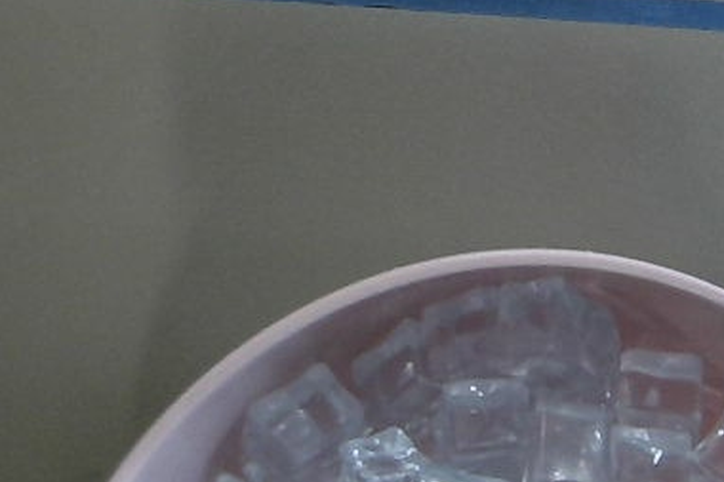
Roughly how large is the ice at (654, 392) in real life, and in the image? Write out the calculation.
Physical size ≈ 2.3 cm
Endpoints: (619, 389), (702, 396)
Size in the image = √((702 − 619)² + (396 − 389)²) = 83 px
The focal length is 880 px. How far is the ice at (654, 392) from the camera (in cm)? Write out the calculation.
Depth = focal length × physical size / size in the image = 880 × 2.3 / 83 = 24.4 cm
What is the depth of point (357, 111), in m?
0.285
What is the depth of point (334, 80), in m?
0.285
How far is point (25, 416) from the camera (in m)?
0.269
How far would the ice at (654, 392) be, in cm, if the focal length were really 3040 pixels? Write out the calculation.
Depth = focal length × physical size / size in the image = 3040 × 2.3 / 83 = 84.2 cm
